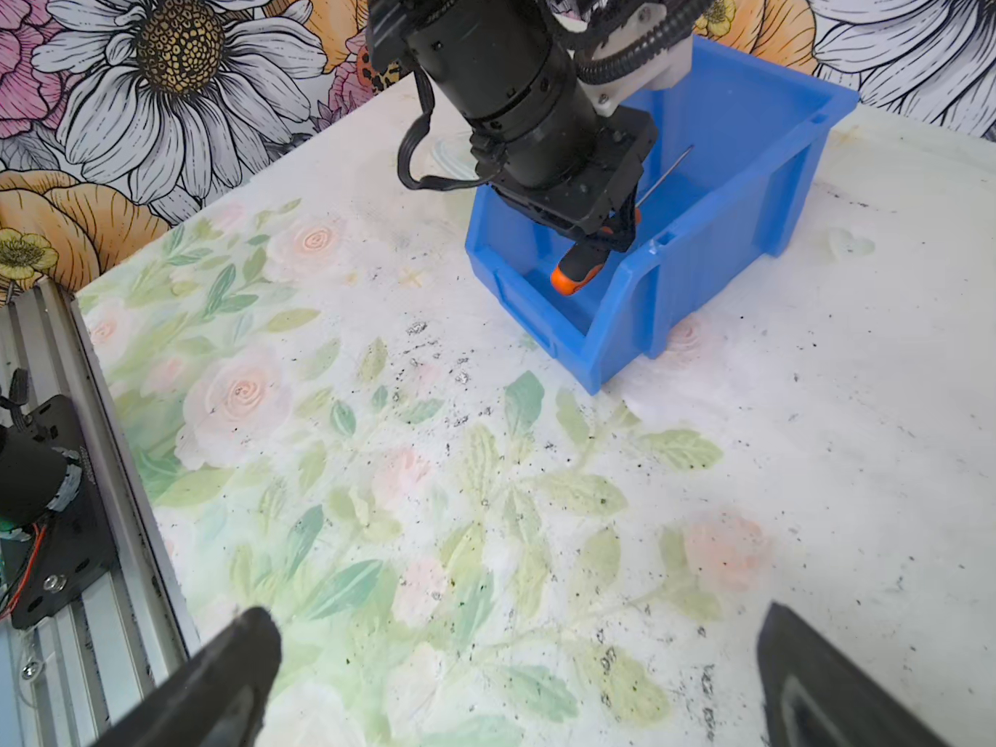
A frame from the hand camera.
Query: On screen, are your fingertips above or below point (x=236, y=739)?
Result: above
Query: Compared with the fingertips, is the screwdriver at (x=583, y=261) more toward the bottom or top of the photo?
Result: top
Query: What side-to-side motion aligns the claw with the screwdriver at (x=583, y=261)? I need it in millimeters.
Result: right: 51
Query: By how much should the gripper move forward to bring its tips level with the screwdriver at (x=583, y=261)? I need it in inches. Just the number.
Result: 10.4
